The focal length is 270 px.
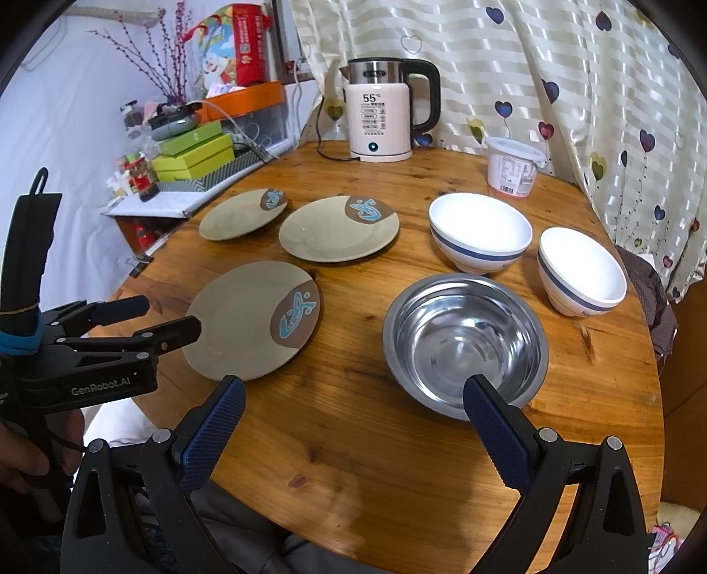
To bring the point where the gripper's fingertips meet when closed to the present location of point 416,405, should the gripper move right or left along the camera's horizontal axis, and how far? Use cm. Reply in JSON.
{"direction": "right", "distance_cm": 4.7}

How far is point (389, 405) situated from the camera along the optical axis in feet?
0.63

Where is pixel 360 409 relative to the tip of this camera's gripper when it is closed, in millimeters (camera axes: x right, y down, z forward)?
(5, 47, 64)

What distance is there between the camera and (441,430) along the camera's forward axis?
0.17 meters

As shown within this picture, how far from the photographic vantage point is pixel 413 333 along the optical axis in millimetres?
209

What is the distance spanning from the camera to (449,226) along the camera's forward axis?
0.853 ft

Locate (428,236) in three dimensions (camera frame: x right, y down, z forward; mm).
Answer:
(97, -81, 331)

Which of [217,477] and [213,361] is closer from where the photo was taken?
[217,477]

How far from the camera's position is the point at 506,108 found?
47.3 cm

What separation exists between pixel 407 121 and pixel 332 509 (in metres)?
0.63

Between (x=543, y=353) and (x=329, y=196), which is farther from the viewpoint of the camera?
(x=329, y=196)

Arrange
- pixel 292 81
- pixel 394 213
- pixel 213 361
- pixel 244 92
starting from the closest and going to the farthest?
1. pixel 213 361
2. pixel 394 213
3. pixel 244 92
4. pixel 292 81

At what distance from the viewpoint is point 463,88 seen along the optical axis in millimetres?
487

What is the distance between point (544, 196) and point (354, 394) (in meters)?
0.51

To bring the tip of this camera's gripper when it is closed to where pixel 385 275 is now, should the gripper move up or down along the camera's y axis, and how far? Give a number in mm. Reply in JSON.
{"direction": "up", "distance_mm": 62}

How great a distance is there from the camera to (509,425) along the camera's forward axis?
6.9 centimetres

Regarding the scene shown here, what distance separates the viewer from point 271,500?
147mm

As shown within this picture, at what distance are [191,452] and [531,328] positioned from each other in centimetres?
22.8

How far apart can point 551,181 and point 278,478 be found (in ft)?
2.41

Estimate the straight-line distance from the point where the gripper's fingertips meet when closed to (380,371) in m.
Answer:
0.09

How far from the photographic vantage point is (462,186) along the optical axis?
1.420 feet

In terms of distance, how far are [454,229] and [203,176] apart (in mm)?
610

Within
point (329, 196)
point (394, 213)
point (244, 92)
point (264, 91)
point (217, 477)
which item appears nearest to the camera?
point (217, 477)

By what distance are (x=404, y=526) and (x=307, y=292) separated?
0.723ft

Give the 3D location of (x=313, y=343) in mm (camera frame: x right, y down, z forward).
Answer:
(-35, 39, 238)

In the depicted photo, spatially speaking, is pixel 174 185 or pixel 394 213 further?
pixel 174 185

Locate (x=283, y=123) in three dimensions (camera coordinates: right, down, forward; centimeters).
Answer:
(-23.0, -58.3, 74.5)
